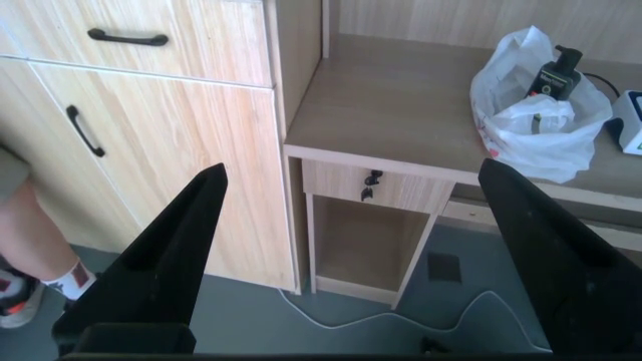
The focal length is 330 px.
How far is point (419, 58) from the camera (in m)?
0.73
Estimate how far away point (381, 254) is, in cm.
99.4
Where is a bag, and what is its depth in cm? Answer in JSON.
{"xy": [545, 148], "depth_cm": 47.9}
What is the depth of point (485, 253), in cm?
109.4
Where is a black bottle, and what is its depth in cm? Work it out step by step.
Position in the image: (558, 76)
Edge pixels: (542, 66), (574, 87)
Span in pixels = sqrt((574 - 542)**2 + (87 - 66)**2) = 38 px
Actual span ~ 6.1 cm
Distance = focal length * actual span / span in pixels = 330 * 6.1 / 38 = 53.0 cm
